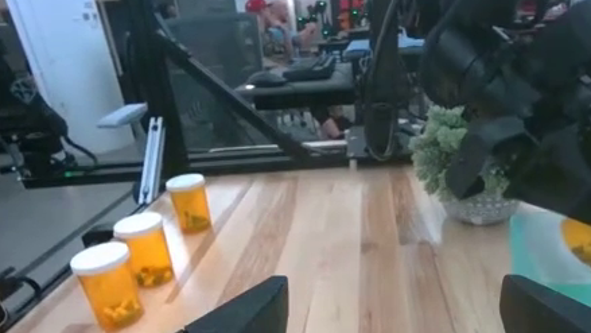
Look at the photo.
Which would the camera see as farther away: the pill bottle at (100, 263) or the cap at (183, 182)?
the cap

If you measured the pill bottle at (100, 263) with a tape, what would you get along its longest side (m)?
0.074 m

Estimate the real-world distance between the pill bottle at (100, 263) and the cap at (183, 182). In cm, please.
21.1 cm

